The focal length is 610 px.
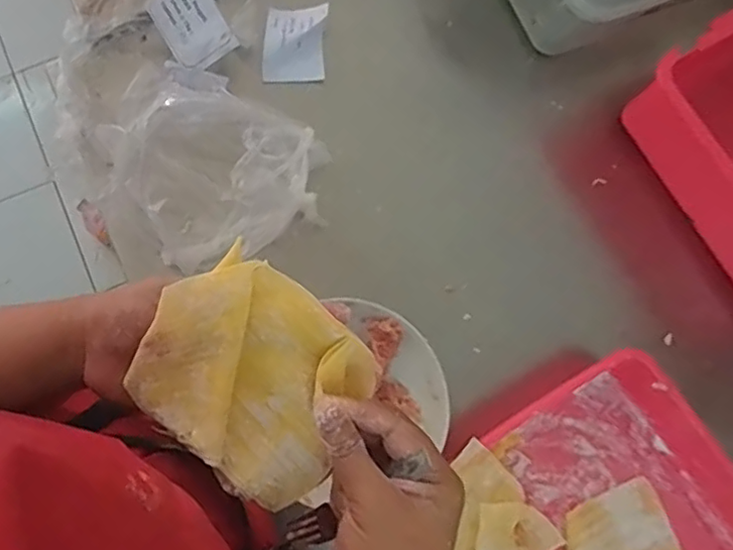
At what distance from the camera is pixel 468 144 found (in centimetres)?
64.3

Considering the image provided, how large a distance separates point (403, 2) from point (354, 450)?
496mm

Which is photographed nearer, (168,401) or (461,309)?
(168,401)

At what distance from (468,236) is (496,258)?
0.108 ft

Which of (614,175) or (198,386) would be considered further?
(614,175)

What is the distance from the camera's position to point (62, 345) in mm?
357

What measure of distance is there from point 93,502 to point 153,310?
0.444 ft

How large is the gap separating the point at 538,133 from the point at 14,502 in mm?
594

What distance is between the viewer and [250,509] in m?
0.444

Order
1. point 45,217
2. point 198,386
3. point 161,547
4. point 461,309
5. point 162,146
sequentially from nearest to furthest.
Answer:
point 161,547, point 198,386, point 162,146, point 461,309, point 45,217

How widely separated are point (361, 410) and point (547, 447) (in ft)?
1.001

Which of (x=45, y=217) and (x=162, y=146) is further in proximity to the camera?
(x=45, y=217)

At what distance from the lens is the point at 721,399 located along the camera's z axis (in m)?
0.653

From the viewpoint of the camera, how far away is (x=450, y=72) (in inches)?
25.94

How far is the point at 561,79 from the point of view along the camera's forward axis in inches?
26.30

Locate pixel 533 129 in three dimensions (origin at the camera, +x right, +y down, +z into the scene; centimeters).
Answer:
(16.3, -15.0, 65.7)

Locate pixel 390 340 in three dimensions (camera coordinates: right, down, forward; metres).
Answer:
(0.016, 0.056, 0.556)

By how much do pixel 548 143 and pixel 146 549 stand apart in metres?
0.546

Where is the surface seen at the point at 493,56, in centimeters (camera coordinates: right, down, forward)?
(12.8, -23.3, 66.5)

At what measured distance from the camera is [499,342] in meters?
0.620

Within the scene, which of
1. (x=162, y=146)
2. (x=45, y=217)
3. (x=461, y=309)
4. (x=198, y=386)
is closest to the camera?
(x=198, y=386)

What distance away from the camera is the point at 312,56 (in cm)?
60.1

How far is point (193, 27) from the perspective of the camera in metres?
0.546
